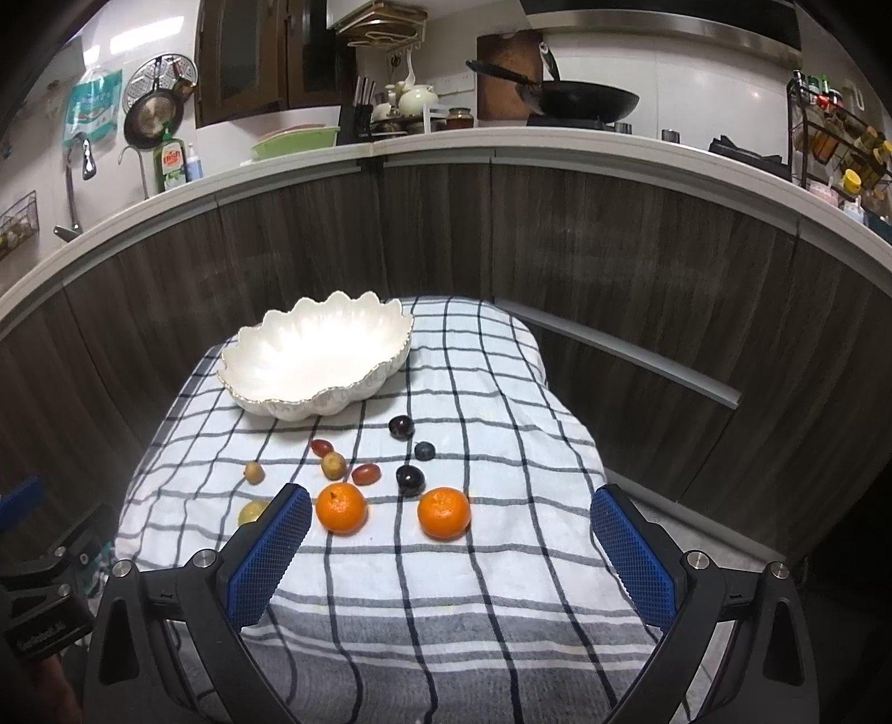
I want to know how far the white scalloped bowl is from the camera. 503 millimeters.
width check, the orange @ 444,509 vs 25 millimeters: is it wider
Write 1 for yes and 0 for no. 1
